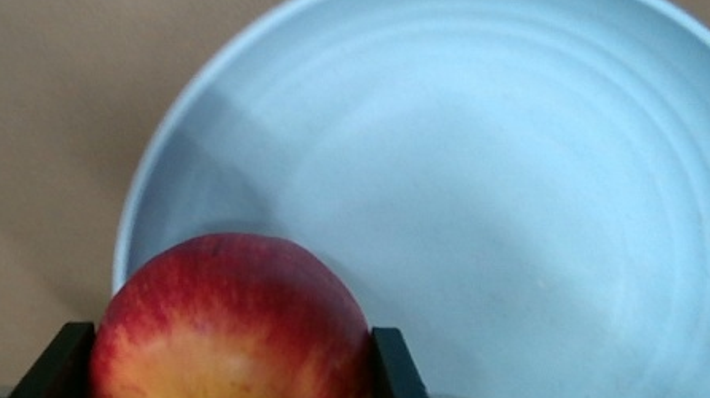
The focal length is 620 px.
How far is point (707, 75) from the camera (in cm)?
16.6
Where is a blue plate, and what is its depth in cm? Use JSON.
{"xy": [522, 152], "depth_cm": 18.4}
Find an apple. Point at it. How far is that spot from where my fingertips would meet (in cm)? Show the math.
Where the fingertips would meet: at (232, 375), depth ≈ 16.4 cm
Apple: at (231, 370), depth ≈ 11.8 cm
Forward = object depth - fingertip depth = 11.8 - 16.4 = -4.6 cm
Right of the fingertips ≈ 0.3 cm
Down from the fingertips ≈ -1.8 cm
Straight-line distance = √(forward² + right² + down²) = √((-4.6)² + 0.3² + (-1.8)²) = 4.9 cm
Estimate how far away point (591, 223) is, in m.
0.185
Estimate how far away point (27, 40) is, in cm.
19.4
